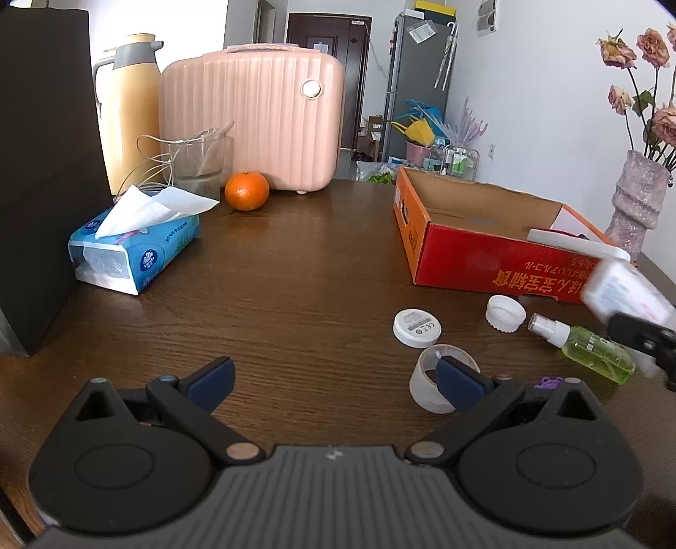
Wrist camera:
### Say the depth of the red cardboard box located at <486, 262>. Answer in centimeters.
29.4 cm

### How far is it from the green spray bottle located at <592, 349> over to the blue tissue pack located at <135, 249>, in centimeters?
43.2 cm

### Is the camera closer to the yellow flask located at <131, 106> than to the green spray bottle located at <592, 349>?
no

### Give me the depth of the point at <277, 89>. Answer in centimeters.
39.6 cm

